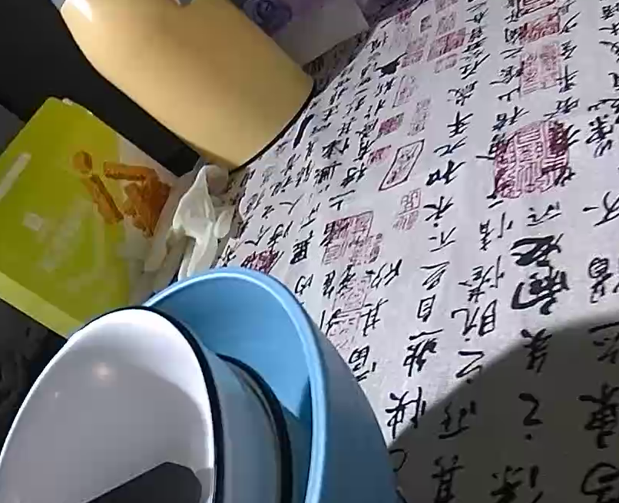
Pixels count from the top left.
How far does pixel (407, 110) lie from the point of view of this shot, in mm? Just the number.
414
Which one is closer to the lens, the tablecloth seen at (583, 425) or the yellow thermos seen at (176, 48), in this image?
tablecloth
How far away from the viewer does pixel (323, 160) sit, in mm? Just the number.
450
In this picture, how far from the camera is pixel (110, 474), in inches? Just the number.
6.5
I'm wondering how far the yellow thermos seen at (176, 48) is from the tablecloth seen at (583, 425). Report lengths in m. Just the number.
0.473
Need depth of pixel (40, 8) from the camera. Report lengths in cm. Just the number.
273.3
